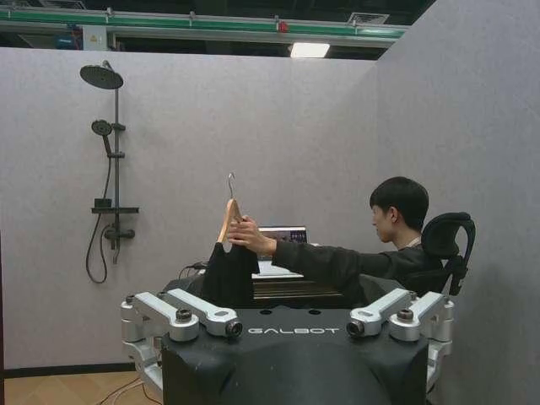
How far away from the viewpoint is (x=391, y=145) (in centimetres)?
220.4

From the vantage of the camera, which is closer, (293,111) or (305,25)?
(293,111)

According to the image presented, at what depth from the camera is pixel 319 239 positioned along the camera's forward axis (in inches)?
93.28

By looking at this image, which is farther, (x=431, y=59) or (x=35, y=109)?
(x=35, y=109)

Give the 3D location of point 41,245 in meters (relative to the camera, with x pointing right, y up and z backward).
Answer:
(-1.508, -0.280, -2.204)

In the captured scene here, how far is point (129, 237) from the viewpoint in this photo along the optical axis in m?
2.233

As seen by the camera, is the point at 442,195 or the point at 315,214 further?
the point at 315,214

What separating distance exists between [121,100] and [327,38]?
2.786m

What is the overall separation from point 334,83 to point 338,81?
1.46 inches

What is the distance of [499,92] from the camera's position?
4.270ft

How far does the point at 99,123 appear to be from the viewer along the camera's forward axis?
2024mm

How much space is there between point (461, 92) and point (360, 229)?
116.0cm

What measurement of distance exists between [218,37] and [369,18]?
201.9 centimetres

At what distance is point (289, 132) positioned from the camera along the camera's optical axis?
235.9 cm

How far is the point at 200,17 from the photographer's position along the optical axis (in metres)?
3.823

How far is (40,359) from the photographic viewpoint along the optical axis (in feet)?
7.241

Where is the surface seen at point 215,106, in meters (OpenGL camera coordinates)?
(-0.354, 0.681, -2.307)
